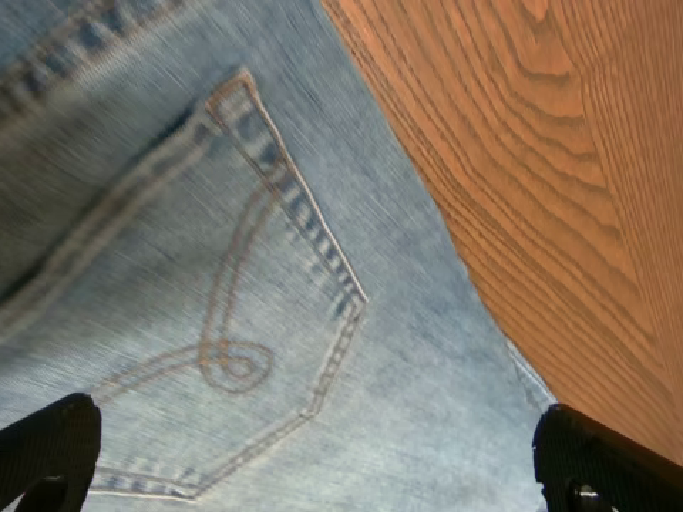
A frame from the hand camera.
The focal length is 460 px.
Q1. How far left or right, up or down, and forward or back must the fingertips move to reach the denim at <158, 243>? Answer in inches. A rough figure will do.
A1. Left 2 in; up 0 in; forward 3 in.

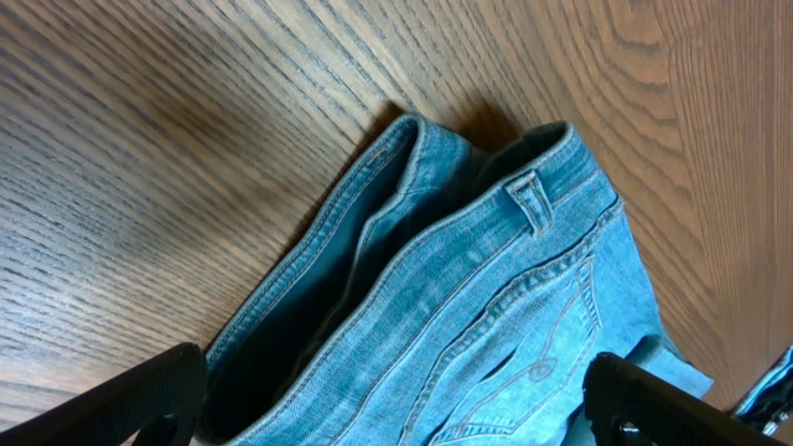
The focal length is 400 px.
Q2. How far left or right, up or down, and forward or back must the fingertips move to reach the back pocket? Answer in inches. A rough figure will do.
A2. Right 4 in; down 6 in; forward 5 in.

